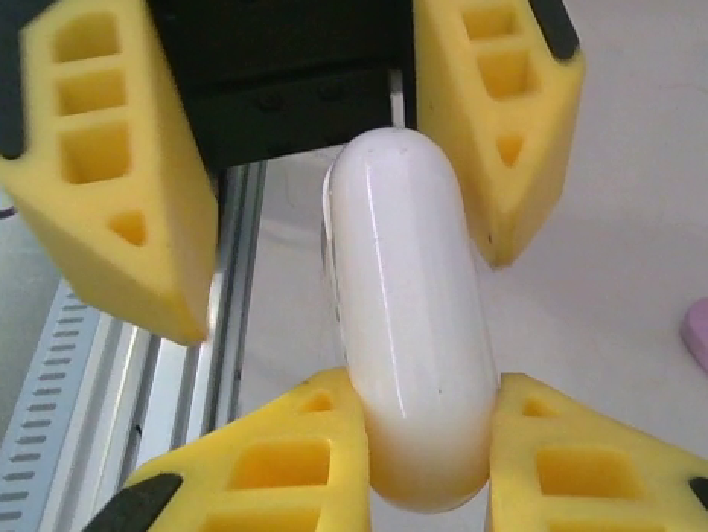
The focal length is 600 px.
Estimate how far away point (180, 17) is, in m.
0.136
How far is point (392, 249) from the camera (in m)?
0.084
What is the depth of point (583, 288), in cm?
46.0
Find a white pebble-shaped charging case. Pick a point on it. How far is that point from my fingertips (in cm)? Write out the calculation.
Where the fingertips would meet: at (433, 409), depth: about 9.4 cm
White pebble-shaped charging case: at (404, 287), depth: about 8.1 cm
Forward = object depth - fingertip depth = 8.1 - 9.4 = -1.3 cm
Right of the fingertips: about -0.4 cm
Down from the fingertips: about -2.1 cm
Distance = sqrt(forward^2 + right^2 + down^2) = sqrt((-1.3)^2 + (-0.4)^2 + (-2.1)^2) = 2.5 cm
